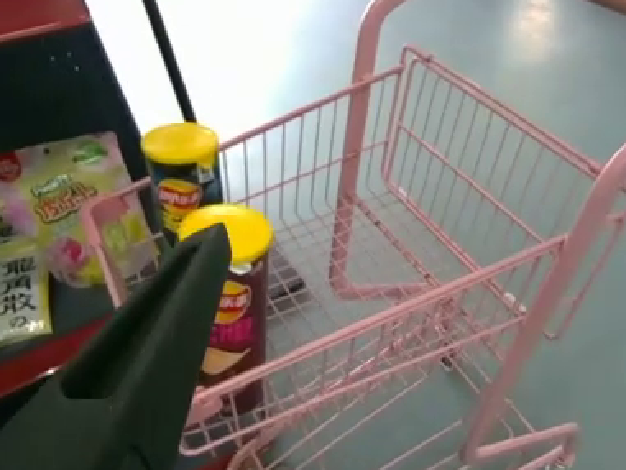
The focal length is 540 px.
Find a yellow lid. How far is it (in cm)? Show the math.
Position in the image: (176, 143)
Opposite edges: (142, 142), (217, 142)
Size in pixels = 217 - 142 = 75 px
True size ~ 6.7 cm
Depth = focal length * true size / size in pixels = 540 * 6.7 / 75 = 48.2 cm
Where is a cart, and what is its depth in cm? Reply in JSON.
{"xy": [447, 198], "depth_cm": 163.2}
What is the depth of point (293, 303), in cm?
134.7
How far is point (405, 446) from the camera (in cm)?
111.0
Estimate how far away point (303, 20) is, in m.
2.597
